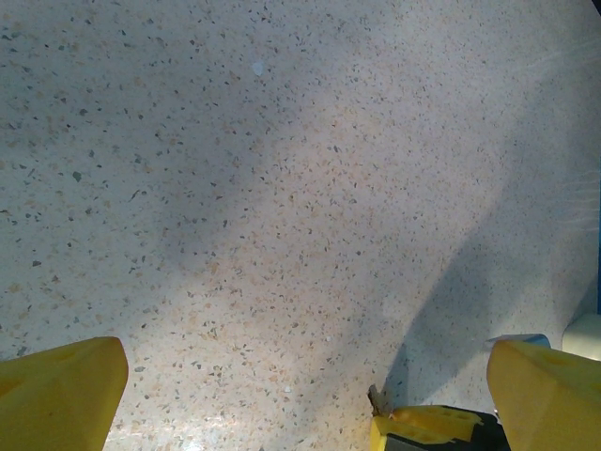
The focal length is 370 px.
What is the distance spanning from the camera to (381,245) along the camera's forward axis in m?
0.275

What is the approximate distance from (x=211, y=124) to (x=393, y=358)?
0.699 feet

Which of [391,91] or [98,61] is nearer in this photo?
[98,61]

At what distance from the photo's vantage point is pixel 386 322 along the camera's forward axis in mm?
275

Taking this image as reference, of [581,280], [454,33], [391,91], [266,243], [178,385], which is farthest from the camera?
[581,280]

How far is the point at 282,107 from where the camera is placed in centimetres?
22.6

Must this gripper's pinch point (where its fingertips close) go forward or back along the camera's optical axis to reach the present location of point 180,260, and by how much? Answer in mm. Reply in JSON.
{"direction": "forward", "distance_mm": 92}

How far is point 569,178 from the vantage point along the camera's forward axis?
52.1 cm

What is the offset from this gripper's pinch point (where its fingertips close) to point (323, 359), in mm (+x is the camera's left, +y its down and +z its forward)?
(-14, 53, 145)

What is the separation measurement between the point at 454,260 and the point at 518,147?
0.190 meters

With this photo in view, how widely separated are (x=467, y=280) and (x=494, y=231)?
0.074m

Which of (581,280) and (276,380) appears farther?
(581,280)

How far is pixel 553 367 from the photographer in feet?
0.239

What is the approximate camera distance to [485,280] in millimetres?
366

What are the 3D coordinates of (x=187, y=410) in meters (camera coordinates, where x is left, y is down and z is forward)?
(0.057, 0.094, 0.184)

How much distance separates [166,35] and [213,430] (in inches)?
8.15

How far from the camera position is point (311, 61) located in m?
0.241

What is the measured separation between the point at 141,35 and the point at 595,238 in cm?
69.2

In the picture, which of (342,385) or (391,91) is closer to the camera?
(342,385)

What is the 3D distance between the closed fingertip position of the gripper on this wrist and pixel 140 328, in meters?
0.112

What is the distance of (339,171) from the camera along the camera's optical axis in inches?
9.91

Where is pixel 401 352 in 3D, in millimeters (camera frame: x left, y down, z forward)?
(-79, 100, 284)

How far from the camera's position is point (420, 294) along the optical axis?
30.1 cm

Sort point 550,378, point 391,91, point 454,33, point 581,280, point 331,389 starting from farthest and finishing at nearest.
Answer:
1. point 581,280
2. point 454,33
3. point 391,91
4. point 331,389
5. point 550,378

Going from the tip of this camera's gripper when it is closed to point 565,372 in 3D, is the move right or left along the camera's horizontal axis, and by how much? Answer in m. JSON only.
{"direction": "right", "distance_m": 0.051}

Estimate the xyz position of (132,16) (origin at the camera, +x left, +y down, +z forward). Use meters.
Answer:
(0.081, -0.101, 0.175)
